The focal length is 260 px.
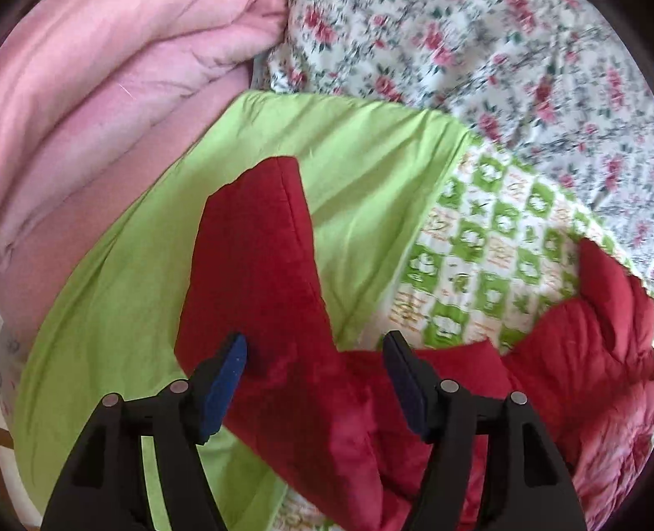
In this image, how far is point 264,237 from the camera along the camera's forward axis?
0.127 m

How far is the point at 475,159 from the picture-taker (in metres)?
0.244

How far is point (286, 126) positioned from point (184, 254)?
191 millimetres

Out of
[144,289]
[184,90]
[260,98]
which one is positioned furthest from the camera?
[260,98]

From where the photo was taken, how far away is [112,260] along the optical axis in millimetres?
189

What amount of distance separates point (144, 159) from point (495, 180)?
41.5 cm

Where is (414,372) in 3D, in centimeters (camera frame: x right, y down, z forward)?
(3.0, 3.7, 8.0)

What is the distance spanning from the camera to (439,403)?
0.066 metres

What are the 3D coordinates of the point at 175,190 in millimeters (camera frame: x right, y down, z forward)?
(-173, -87, 249)

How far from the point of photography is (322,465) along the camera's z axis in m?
0.076

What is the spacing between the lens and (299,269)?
11.6 centimetres

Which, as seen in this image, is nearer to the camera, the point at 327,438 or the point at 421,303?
the point at 327,438

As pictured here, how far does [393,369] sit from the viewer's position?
0.307 feet

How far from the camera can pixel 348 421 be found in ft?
0.271

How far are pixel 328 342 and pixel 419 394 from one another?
4.3 cm

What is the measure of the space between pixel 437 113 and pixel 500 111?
0.084 metres

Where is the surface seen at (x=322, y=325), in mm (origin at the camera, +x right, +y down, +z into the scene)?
(-2, 25, 104)

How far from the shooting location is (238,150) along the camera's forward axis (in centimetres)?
27.6

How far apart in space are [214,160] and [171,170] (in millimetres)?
57

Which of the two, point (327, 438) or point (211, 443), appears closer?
point (327, 438)

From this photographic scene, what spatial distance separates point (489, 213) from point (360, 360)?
0.722 ft

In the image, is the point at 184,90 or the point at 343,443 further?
the point at 184,90

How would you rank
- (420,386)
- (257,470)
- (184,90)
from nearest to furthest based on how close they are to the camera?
(420,386)
(257,470)
(184,90)
